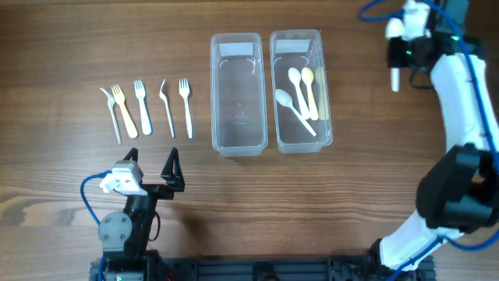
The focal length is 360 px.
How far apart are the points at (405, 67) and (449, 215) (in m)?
0.377
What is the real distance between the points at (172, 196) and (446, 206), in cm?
48.4
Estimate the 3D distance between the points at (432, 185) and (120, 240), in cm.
48.5
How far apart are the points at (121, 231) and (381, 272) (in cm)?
48.9
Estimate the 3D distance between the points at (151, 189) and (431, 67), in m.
0.544
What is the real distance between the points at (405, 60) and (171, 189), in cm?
55.3
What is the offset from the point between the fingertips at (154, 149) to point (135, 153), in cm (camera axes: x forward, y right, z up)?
1.3, -4.5, -0.9
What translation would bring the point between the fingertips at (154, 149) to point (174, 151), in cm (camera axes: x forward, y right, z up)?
-2.6, 4.6, -0.4
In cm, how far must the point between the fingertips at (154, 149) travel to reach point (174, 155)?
5.6
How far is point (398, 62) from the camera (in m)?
0.757
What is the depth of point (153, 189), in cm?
67.1
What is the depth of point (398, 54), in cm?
75.3
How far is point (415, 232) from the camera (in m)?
0.571
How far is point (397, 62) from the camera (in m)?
0.757
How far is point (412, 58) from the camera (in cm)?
71.2
